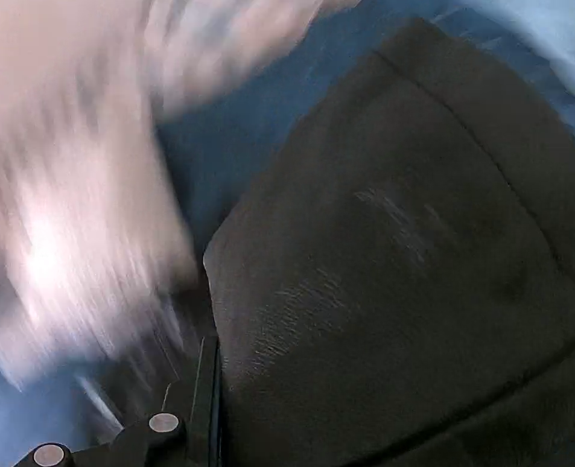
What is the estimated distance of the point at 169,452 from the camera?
6.7 centimetres

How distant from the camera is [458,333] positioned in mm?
70

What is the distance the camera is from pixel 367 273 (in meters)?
0.091

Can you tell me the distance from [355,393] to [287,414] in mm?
16

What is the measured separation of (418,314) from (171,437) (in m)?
0.060

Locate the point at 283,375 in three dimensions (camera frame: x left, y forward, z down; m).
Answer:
(0.000, 0.085, 0.034)

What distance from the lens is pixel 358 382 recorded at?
0.075 meters

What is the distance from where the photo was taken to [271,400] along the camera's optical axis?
3.20 inches

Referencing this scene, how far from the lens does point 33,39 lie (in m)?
0.589

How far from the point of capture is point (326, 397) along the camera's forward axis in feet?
0.248

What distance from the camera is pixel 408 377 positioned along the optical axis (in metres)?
0.069

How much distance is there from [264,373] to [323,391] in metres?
0.018

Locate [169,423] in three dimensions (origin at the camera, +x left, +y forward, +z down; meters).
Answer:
(0.025, 0.072, 0.043)

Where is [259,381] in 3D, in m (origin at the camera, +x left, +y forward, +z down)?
(0.006, 0.087, 0.037)

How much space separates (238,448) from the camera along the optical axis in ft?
0.246
